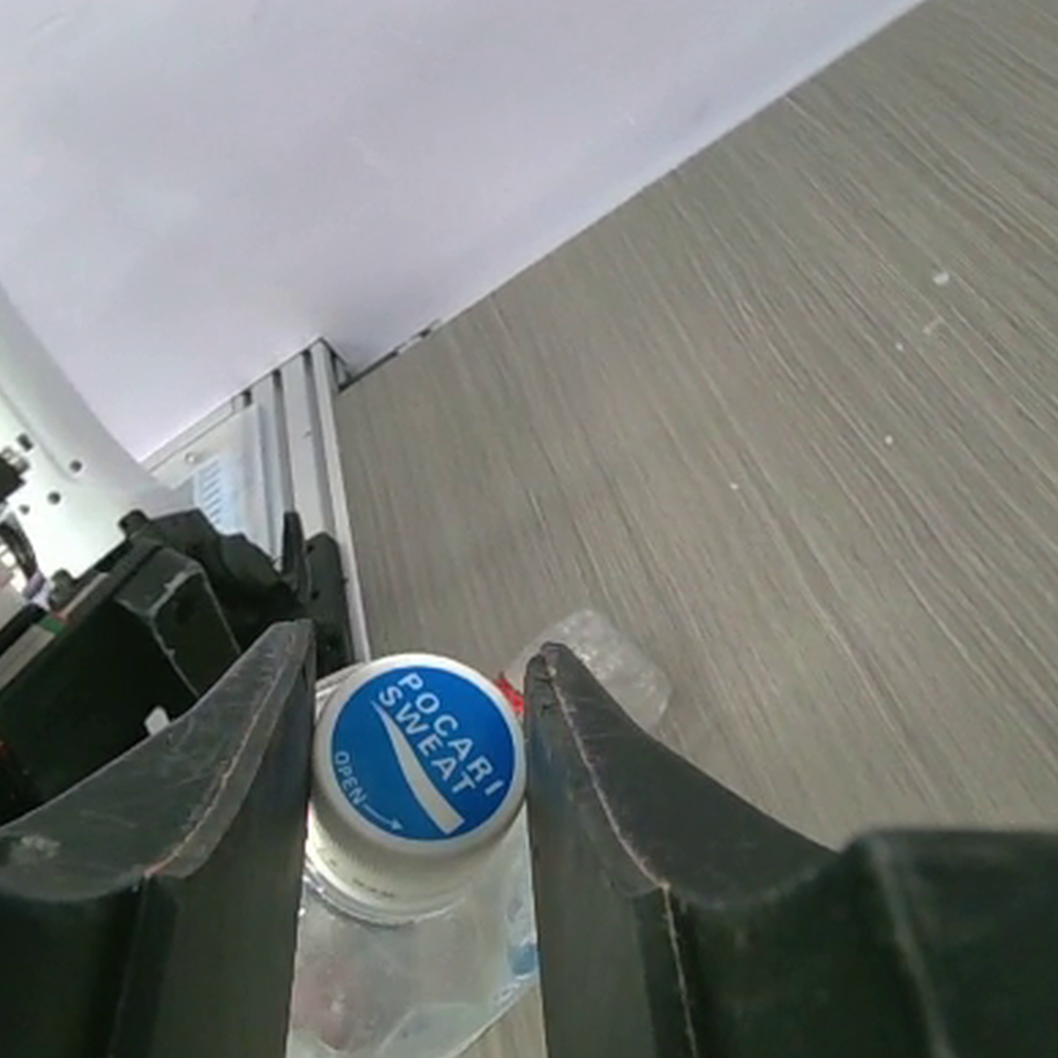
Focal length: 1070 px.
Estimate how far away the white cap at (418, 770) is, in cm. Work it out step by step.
True size ~ 3.3 cm
Edges: (410, 911), (426, 655)
Apparent size = sqrt((426 - 410)**2 + (911 - 655)**2) = 256 px
Depth = focal length * true size / apparent size = 1070 * 3.3 / 256 = 13.8 cm
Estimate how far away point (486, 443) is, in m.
0.64
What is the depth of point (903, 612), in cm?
43.1
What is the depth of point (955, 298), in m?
0.50
